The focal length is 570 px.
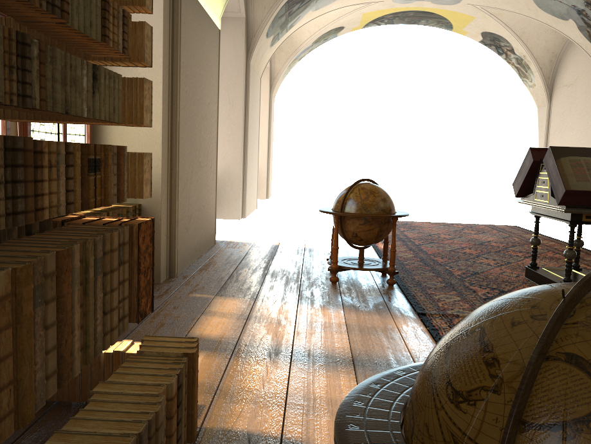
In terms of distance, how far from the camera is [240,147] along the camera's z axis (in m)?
15.1

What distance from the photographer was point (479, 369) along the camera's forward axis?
1.29 m

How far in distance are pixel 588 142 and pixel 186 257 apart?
1627 centimetres

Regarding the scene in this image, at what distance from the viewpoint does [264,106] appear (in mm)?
22681

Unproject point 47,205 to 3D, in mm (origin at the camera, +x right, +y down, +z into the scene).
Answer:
(-937, -62, 2157)

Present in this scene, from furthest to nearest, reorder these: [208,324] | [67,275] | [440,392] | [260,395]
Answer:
[208,324]
[260,395]
[67,275]
[440,392]

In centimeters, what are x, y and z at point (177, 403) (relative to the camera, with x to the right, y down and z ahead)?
(-60, 92, 290)

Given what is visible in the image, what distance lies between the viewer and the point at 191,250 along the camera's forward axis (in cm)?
883

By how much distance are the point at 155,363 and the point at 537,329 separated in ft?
7.38

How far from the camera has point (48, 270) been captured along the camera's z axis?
2.21 metres

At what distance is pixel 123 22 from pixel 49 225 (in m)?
1.15

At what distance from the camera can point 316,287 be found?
7534 millimetres

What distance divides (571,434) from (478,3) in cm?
2120

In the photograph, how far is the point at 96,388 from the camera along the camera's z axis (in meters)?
2.69

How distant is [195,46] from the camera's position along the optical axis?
28.0 ft

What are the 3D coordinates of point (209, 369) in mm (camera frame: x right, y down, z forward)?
(-680, 1165, 4497)

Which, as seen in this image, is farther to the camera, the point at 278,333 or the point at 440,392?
the point at 278,333

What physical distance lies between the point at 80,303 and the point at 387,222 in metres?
5.70

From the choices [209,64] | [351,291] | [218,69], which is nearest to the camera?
[351,291]

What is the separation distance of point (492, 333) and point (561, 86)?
23279 mm

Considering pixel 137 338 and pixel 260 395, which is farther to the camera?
pixel 137 338

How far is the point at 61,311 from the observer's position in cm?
233

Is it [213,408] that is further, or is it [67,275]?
[213,408]
